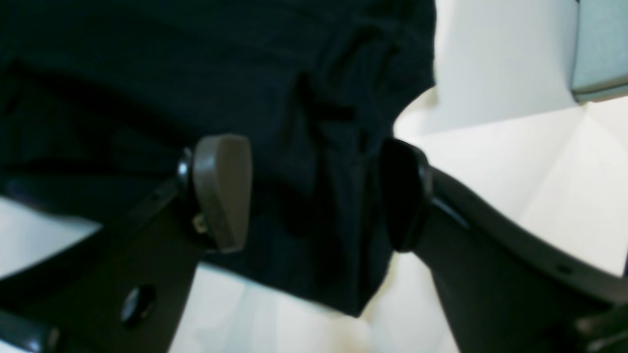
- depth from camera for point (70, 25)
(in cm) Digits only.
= 18.1
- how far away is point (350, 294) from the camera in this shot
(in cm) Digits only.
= 19.9
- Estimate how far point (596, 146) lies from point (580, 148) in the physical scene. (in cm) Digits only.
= 2.1
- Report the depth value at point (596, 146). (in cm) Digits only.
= 25.0
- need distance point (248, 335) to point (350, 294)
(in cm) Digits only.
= 7.9
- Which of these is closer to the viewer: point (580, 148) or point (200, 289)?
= point (200, 289)
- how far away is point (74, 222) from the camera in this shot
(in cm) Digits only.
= 17.3
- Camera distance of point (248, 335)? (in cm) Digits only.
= 19.2
